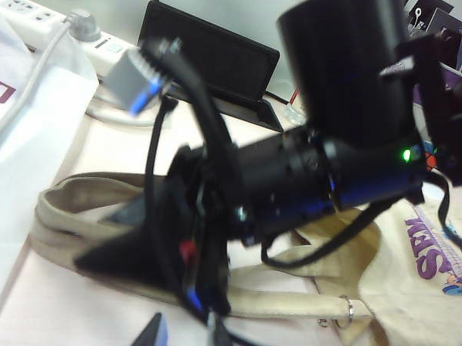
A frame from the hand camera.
From the tips of the fingers, how far forward along the approach axis is the bag seen at x=356, y=278?

The bag seen at x=356, y=278 is 6.2 in ahead.

Give the lateral move that would center the gripper on the bag seen at x=356, y=278.

Roughly 4.8 in right.

